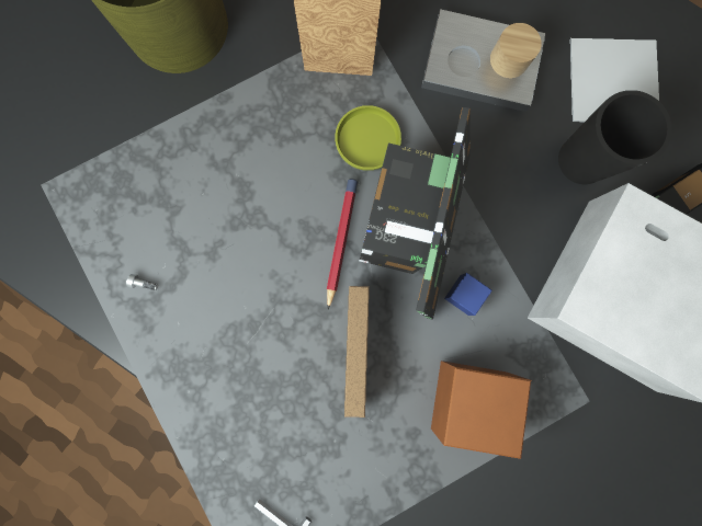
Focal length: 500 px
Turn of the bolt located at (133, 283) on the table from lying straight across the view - 15 degrees
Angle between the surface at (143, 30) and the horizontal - 89 degrees
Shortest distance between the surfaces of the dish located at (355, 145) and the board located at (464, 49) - 4 cm
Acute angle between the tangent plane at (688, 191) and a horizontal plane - 0 degrees
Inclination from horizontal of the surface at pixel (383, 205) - 0 degrees
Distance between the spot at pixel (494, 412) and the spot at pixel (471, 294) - 9 cm
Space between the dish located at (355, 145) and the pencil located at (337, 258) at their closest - 1 cm
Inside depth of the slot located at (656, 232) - 1 cm
